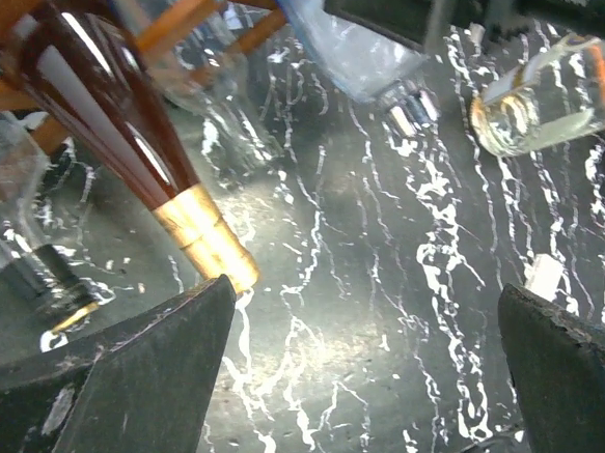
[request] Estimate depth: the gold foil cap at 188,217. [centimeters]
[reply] 23.1
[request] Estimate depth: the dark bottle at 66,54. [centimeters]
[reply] 20.0
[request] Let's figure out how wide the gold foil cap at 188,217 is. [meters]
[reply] 0.026
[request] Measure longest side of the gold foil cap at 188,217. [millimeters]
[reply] 60
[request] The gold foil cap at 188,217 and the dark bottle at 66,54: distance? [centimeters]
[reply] 9.0
